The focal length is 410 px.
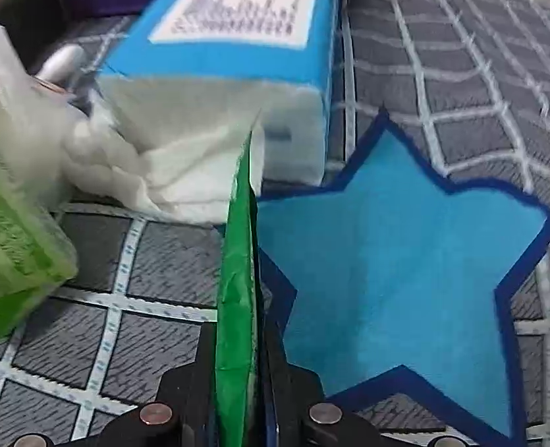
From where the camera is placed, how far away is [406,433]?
112 mm

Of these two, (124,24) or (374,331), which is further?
(124,24)

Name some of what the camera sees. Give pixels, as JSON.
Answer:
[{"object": "green packet", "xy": [240, 284]}]

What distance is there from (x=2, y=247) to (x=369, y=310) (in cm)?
12.7

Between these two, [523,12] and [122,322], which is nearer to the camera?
[122,322]

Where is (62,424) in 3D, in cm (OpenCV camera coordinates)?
(-7.4, 7.2, 11.6)

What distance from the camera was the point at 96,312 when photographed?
14.1cm

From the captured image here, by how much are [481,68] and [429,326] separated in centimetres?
16.7

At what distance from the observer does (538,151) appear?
172 millimetres

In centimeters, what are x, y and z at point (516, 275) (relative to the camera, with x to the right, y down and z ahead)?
(9.6, 2.0, 13.9)

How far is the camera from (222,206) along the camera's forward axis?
0.519ft

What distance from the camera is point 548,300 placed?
13.2 centimetres

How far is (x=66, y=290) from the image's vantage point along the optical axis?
14.6 centimetres

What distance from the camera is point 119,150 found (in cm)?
15.6

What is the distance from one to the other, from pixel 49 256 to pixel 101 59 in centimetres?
17.5

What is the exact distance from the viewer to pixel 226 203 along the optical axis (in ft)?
0.520

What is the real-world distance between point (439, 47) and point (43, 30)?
289 mm

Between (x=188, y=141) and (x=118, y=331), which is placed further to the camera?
(x=188, y=141)
